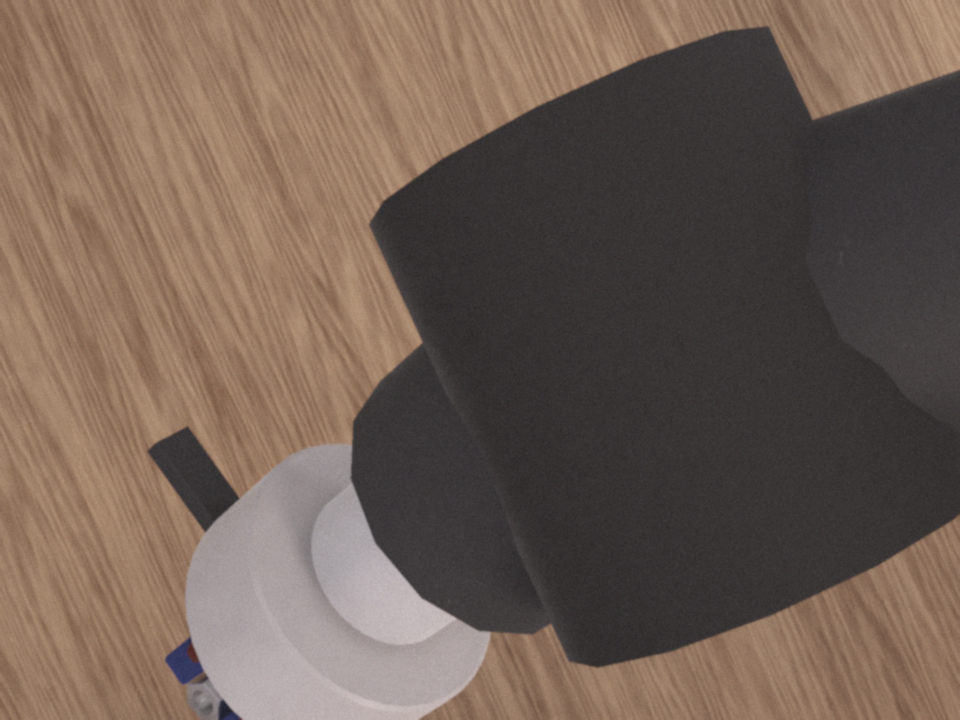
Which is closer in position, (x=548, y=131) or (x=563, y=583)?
(x=548, y=131)

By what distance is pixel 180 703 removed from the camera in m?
0.78

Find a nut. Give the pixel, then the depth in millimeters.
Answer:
[206, 699], 449 millimeters

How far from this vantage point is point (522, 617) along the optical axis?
33.5 cm

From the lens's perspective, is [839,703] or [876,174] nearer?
[876,174]

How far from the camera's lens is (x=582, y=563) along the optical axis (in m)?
0.28

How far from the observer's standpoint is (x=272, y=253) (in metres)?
0.79

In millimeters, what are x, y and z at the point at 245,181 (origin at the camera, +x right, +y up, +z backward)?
(-125, 95, -795)

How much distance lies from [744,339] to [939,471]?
4.7 centimetres

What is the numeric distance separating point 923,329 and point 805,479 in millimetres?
37

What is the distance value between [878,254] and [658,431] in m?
0.05

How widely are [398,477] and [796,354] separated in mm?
97

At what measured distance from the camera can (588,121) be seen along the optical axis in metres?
0.27

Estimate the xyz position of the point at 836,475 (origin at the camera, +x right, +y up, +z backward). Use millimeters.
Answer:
(64, -21, -269)

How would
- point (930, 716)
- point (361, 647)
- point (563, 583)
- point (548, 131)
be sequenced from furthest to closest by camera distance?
1. point (930, 716)
2. point (361, 647)
3. point (563, 583)
4. point (548, 131)

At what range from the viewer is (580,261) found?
0.27 m

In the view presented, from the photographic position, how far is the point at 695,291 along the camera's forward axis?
0.884 feet

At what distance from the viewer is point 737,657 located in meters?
0.79
